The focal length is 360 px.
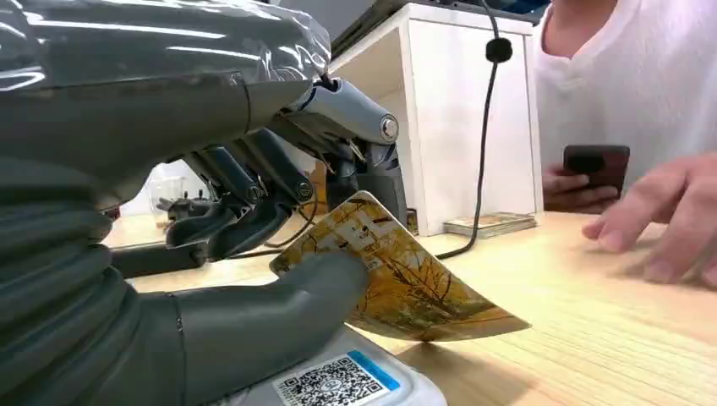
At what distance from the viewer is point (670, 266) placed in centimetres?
21.1

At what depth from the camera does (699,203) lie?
20.8 centimetres

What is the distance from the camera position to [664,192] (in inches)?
9.39

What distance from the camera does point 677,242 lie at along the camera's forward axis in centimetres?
21.0
